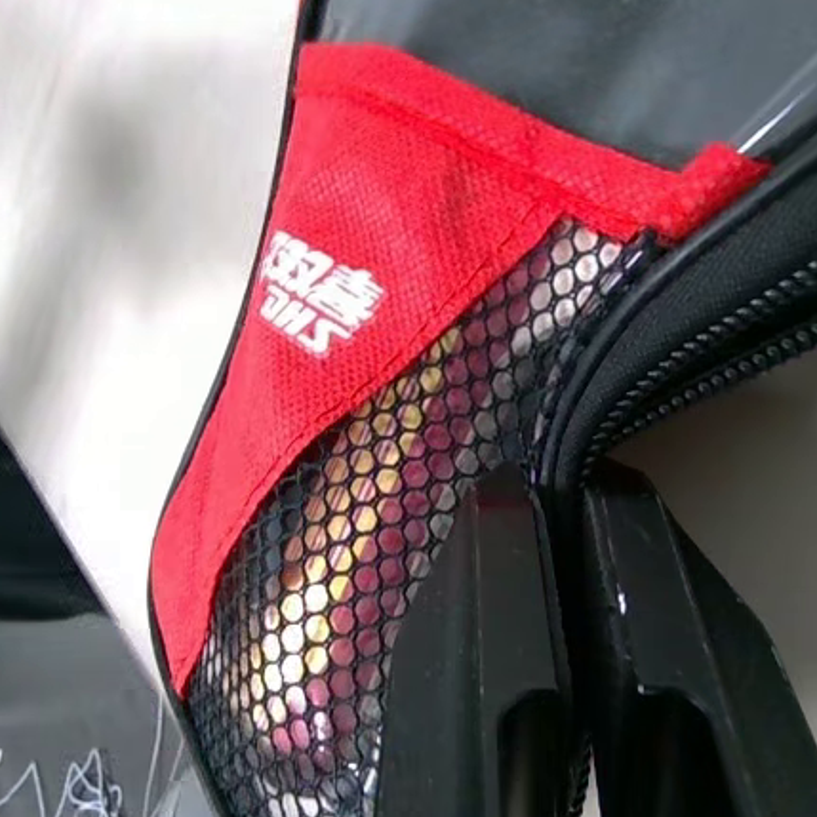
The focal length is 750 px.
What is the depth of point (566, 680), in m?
0.06
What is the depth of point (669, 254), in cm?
7.9
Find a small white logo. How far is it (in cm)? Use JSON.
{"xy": [318, 299], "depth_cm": 11.9}
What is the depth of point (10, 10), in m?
0.38
